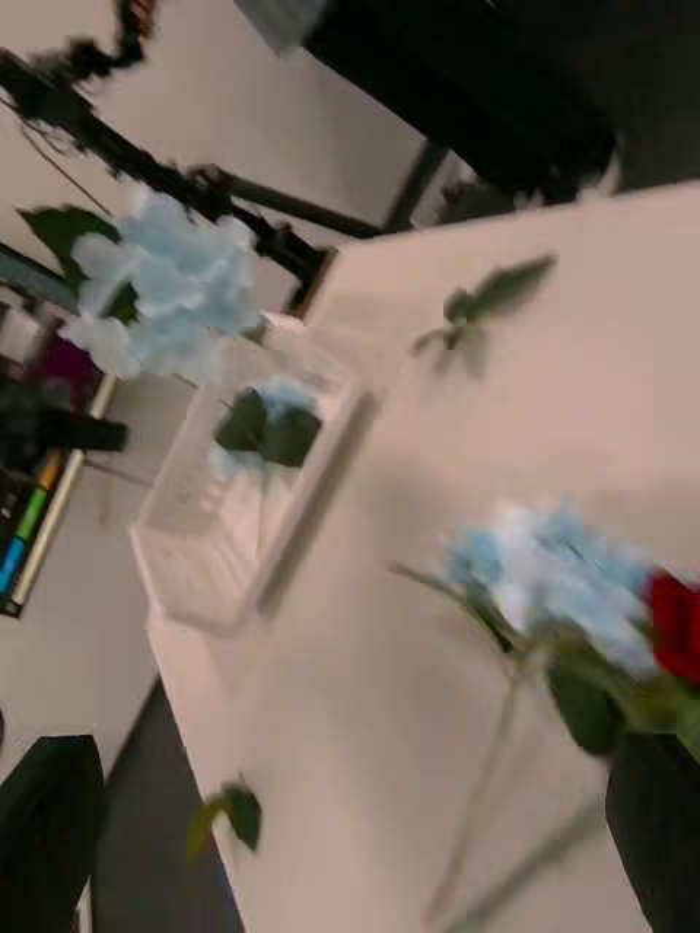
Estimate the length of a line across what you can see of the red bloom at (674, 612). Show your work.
Actual size: about 4.3 cm
Opposite edges: (674, 579), (674, 674)
Size in pixels = 674 - 579 = 95 px
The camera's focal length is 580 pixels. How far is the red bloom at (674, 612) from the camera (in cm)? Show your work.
Depth = focal length * actual size / size in pixels = 580 * 4.3 / 95 = 26.3 cm
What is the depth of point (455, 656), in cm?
43.7
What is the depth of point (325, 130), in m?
2.361
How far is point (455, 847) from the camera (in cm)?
38.0
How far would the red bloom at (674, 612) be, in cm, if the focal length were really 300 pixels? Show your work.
Depth = focal length * actual size / size in pixels = 300 * 4.3 / 95 = 13.6 cm
